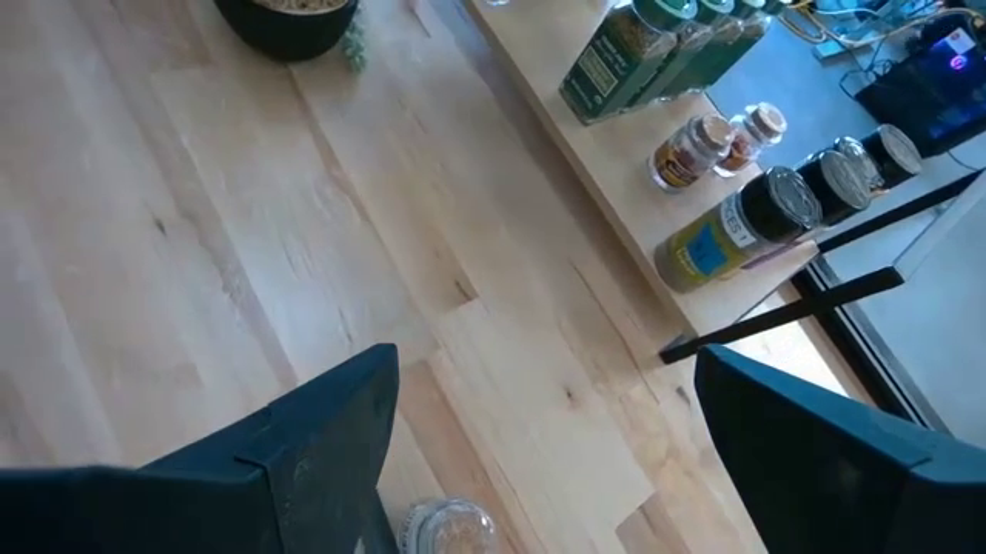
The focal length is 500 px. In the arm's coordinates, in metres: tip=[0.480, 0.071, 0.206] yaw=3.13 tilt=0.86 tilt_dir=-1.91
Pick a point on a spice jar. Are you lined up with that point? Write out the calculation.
Spice jar: pixel (694, 151)
Where the gripper would land if lowered straight down: (388, 453)
Offset right in the picture: about 0.192 m
Offset up in the picture: about 0.217 m
Picture right, in the arm's axes = (cos(yaw), sin(yaw)) = (cos(3.13), sin(3.13)) = (-1.000, 0.012)
Picture up, in the arm's axes = (-sin(yaw), cos(yaw)) = (-0.012, -1.000)
Move = offset right * picture right + offset up * picture up = 0.192 * (-1.000, 0.012) + 0.217 * (-0.012, -1.000) = (-0.195, -0.215) m
Goal = tip + move = (0.480, 0.071) + (-0.195, -0.215) = (0.285, -0.144) m
Length of the move = sqrt((-0.195)^2 + (-0.215)^2) = 0.290 m
Lined up (within 0.02 m)? 0.290 >= 0.02, so no
